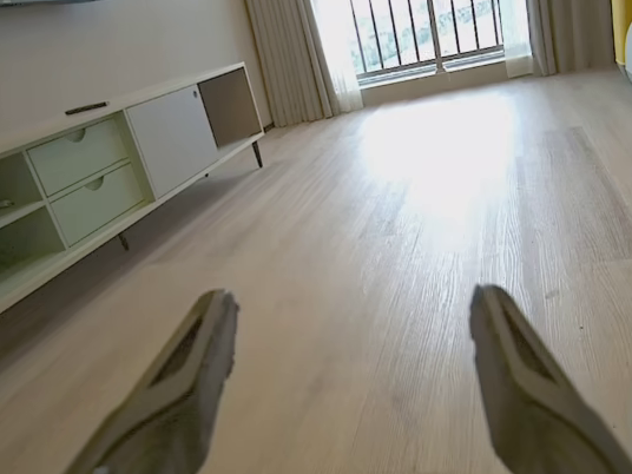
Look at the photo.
<question>Let me know how far beyond the point at 421,445 the point at 627,238 sits along the viewing direction. Report lengths in m. No need to be exact. Return JSON.</question>
<answer>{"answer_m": 0.4}</answer>
<question>Find the depth of the point at 618,19. Report lengths in m. No need to be exact. Return JSON.</question>
<answer>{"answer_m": 2.4}</answer>
<question>Which is the closer of the two, the point at 90,283 or the point at 249,21? Return JSON.</question>
<answer>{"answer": "point at 90,283"}</answer>
<question>quick check: the point at 44,393 or the point at 89,197 closer to cam? Return JSON.</question>
<answer>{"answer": "point at 44,393"}</answer>
<question>Quick check: how far is the point at 618,19 from the point at 627,238? Report lengths in m. No need to be exact. Return JSON.</question>
<answer>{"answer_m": 1.7}</answer>
<question>Work out how far the point at 90,283 is from the point at 249,21. Report lengths in m. No need to be exact. Return JSON.</question>
<answer>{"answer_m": 2.2}</answer>
